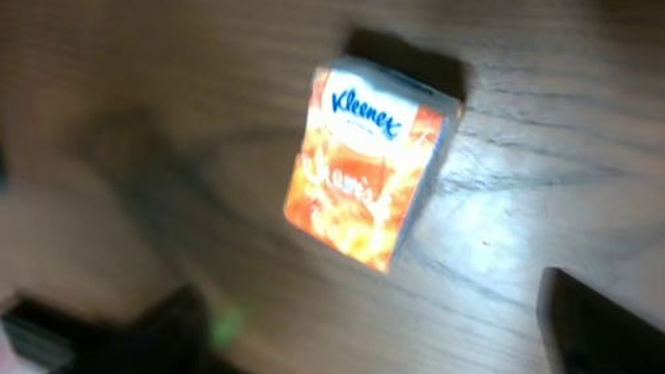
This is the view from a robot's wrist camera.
**How far in front of the tool tip does the orange-and-white packet sit along the approach axis, ignoring sideways offset? (in cm)**
7.1

**To point the jaws dead-on at the orange-and-white packet, how much should they move horizontally and vertically in the end effector's frame? (in cm) Positive means right and down.**
[0.7, -2.1]

